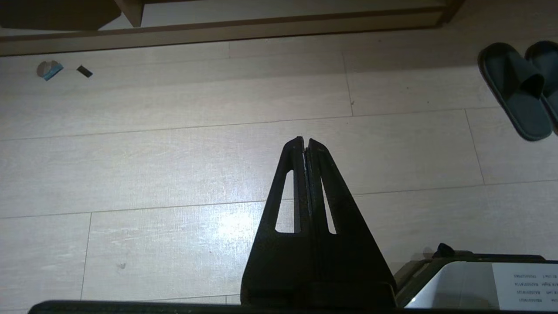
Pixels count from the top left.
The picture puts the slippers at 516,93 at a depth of 70.3cm.
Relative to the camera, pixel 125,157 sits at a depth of 69.1cm.
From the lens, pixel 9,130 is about 71.4cm away.
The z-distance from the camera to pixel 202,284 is 60.6cm.
